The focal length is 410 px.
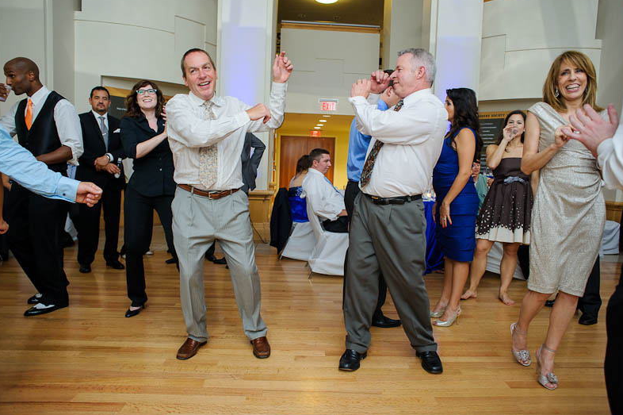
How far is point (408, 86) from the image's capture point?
6.63 ft

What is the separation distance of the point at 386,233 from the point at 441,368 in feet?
2.47

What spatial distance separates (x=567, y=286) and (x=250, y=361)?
1.61 m

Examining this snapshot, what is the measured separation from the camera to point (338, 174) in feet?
47.1

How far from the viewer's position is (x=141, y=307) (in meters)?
2.90

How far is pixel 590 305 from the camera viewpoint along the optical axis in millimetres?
2938

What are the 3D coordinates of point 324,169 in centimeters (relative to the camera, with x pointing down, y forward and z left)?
(-39, 426, -13)

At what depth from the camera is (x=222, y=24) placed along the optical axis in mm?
5384

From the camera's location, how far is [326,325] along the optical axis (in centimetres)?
274

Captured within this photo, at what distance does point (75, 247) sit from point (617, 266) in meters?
6.58

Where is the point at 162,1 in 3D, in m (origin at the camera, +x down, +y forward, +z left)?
(-3.13, 6.30, 2.27)

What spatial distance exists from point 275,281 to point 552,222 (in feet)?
7.99

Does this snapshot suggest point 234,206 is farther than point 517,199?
No

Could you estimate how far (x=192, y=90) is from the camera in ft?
7.10

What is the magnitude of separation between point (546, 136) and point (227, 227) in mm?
1659

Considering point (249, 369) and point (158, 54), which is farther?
point (158, 54)

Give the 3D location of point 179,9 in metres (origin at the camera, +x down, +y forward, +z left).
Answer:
(-3.09, 6.45, 2.06)

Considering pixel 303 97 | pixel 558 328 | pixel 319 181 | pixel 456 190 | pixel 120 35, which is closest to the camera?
pixel 558 328

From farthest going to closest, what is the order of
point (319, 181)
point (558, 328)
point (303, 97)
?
point (303, 97), point (319, 181), point (558, 328)

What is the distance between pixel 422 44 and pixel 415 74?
4.58 m

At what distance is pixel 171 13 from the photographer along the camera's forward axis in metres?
6.39

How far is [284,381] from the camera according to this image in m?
2.00

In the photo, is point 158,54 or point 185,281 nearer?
point 185,281
